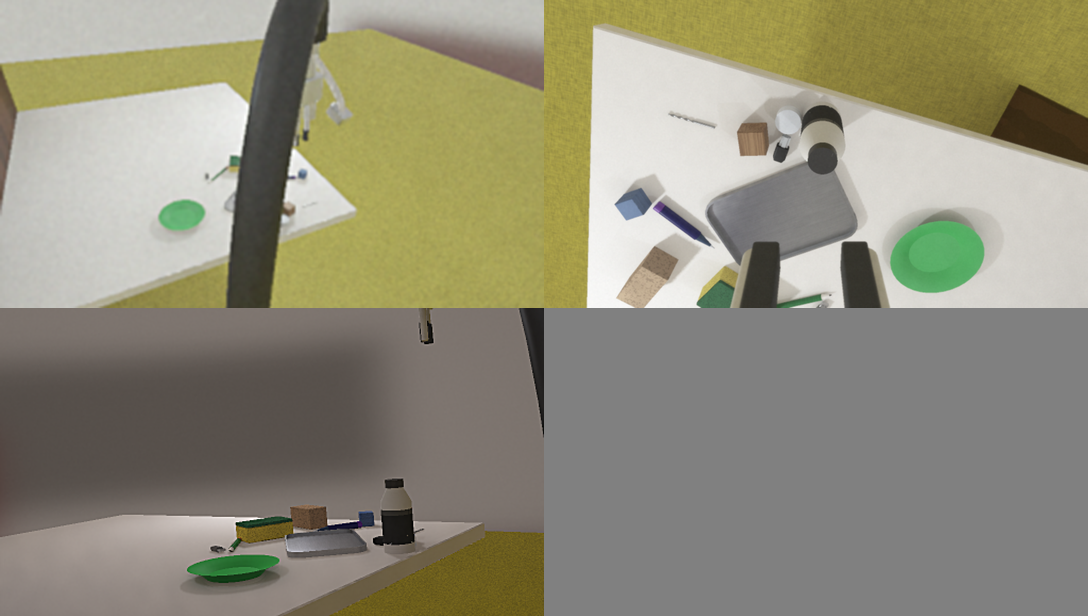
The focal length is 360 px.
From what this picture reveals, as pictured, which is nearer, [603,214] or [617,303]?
[603,214]

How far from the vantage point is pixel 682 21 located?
117.0cm

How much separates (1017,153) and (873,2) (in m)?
0.82

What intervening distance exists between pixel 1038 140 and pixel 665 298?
1091mm

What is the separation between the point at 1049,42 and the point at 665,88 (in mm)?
1255

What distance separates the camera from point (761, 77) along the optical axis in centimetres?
43.7

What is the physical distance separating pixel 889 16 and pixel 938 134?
0.81 m

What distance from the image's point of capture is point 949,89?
4.135 ft

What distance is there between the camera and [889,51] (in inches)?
47.46

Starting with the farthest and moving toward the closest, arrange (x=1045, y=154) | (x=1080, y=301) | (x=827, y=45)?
(x=827, y=45) → (x=1080, y=301) → (x=1045, y=154)

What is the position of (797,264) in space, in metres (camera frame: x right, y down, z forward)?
(-0.029, 0.177, 0.567)

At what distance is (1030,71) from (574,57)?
1.57m

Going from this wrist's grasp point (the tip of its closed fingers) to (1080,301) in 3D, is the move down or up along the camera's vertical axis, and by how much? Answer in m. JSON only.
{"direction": "down", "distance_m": 0.209}

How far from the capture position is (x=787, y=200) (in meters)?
0.51

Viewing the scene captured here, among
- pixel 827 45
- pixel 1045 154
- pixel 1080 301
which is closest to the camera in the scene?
pixel 1045 154

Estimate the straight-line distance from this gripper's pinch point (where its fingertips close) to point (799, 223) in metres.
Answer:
0.40

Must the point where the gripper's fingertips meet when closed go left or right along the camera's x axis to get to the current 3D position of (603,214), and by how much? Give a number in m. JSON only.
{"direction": "left", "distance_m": 0.313}

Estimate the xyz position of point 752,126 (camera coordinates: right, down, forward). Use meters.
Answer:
(-0.082, -0.035, 0.451)

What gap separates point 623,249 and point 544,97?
106.0 cm

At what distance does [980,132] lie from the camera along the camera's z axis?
133.0 centimetres

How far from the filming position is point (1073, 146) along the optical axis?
0.95 metres

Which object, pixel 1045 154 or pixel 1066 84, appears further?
pixel 1066 84

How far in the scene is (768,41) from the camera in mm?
1196

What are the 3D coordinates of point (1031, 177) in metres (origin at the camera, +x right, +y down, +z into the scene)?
(0.299, 0.033, 0.494)

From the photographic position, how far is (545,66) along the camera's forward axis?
1.24 m

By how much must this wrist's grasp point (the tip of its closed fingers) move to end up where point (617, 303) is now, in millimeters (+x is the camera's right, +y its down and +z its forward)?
(-338, 219, 476)

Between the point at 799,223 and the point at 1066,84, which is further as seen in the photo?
the point at 1066,84
